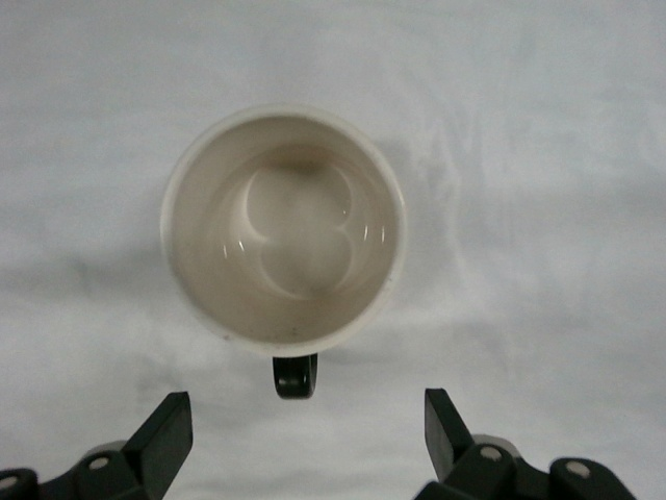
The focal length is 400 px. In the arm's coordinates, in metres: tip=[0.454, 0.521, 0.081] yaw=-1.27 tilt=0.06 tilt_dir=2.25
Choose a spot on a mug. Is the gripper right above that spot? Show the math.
Mug: at (283, 230)
Spot straight below the gripper: (316, 363)
Error right in the image ≈ -0.020 m
Error up in the image ≈ 0.064 m
Image right, in the arm's axes = (cos(yaw), sin(yaw)) = (cos(-1.27), sin(-1.27)) = (0.296, -0.955)
Image up, in the arm's axes = (-sin(yaw), cos(yaw)) = (0.955, 0.296)
Move = error right × image right + error up × image up = -0.020 × (0.296, -0.955) + 0.064 × (0.955, 0.296) = (0.055, 0.038) m
New position = tip + move = (0.454, 0.521) + (0.055, 0.038) = (0.509, 0.559) m
Distance to move = √(0.055² + 0.038²) = 0.067 m
Lined up (within 0.02 m)? 0.067 ≥ 0.02, so no
